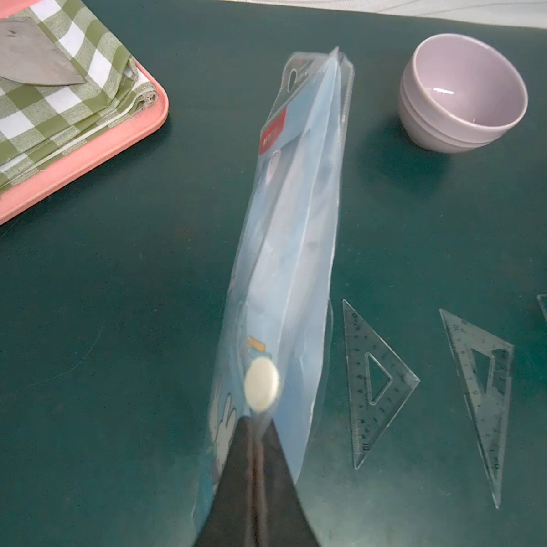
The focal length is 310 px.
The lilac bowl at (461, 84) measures 113 millimeters across.
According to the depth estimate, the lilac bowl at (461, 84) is 317 millimeters from the camera.
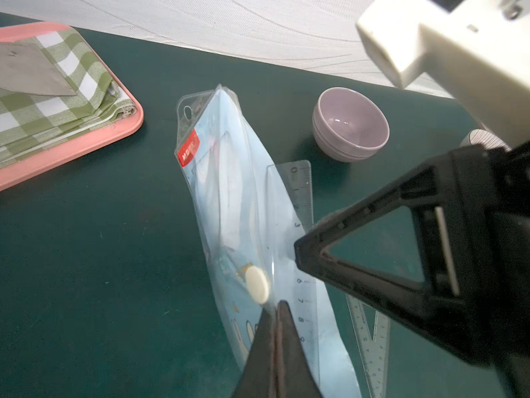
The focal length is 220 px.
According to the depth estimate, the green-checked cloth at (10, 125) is 237 millimeters from the camera.
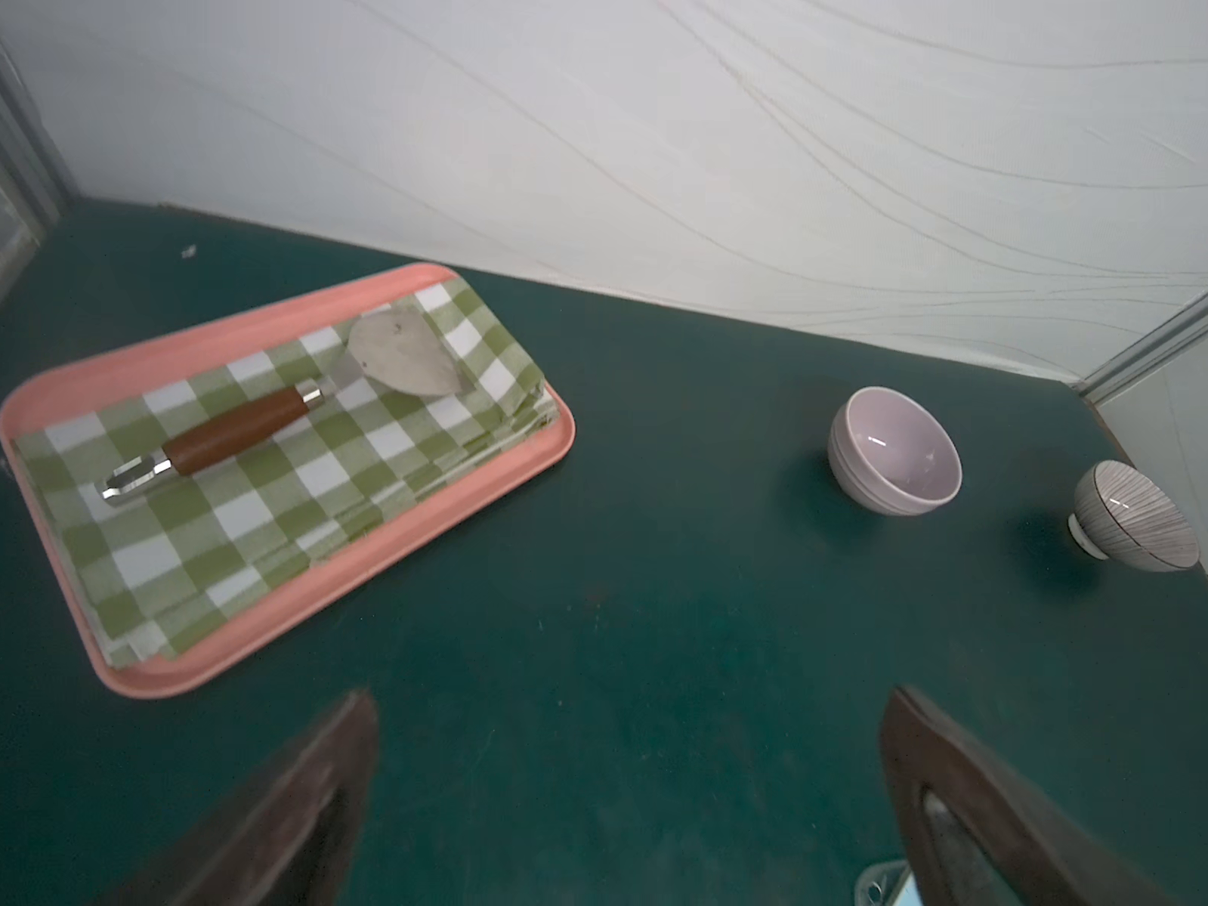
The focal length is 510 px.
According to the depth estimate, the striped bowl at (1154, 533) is 515 millimeters from the camera.
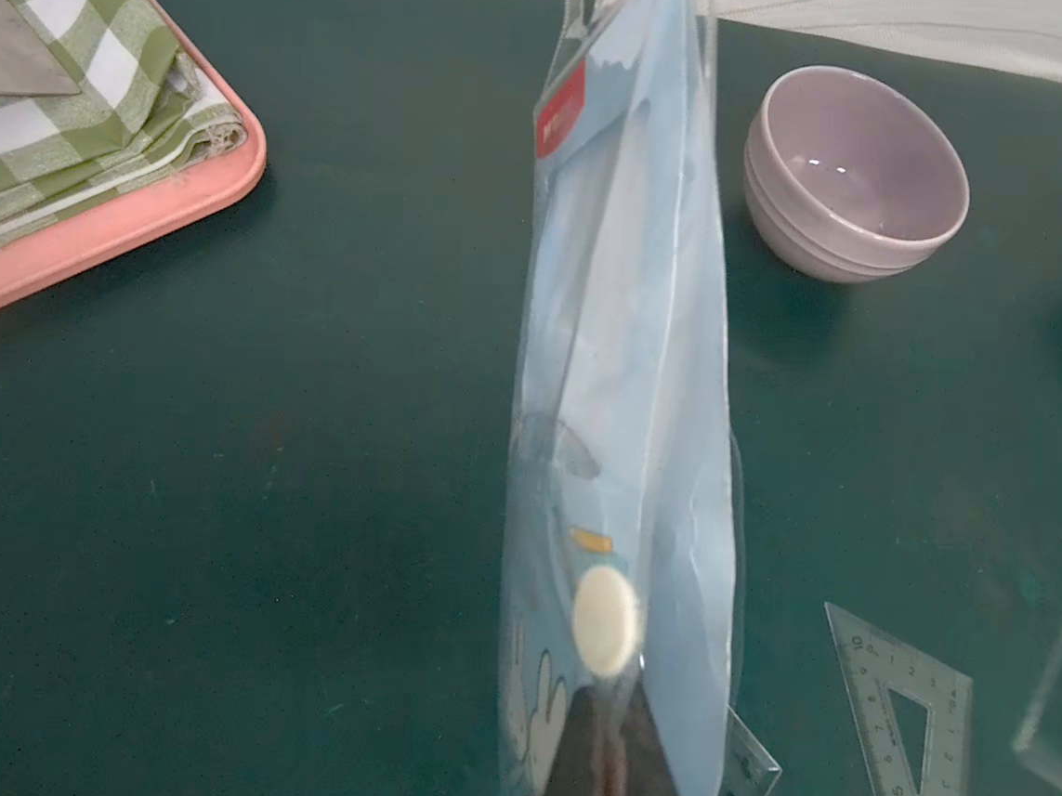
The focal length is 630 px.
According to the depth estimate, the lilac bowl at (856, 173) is 347 millimeters from the camera.
